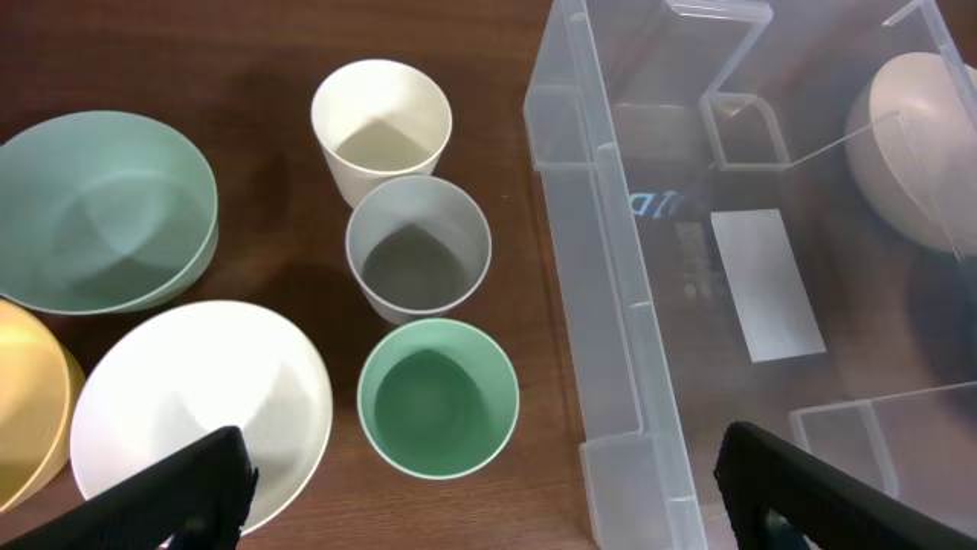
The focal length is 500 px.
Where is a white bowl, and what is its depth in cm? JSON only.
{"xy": [216, 367], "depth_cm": 28.9}
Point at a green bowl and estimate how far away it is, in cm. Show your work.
Pixel: (107, 176)
Edges: (109, 112), (109, 310)
Apparent span = 310 - 112 = 198 px
Actual span ~ 11.5 cm
Depth = focal length * actual span / apparent span = 500 * 11.5 / 198 = 29.0 cm
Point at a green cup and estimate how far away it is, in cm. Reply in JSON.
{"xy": [438, 387], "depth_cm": 31.6}
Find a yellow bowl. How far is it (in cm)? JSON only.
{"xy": [41, 379], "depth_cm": 27.1}
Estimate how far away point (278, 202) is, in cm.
33.8
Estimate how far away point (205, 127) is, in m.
0.34
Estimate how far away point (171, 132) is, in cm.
28.5
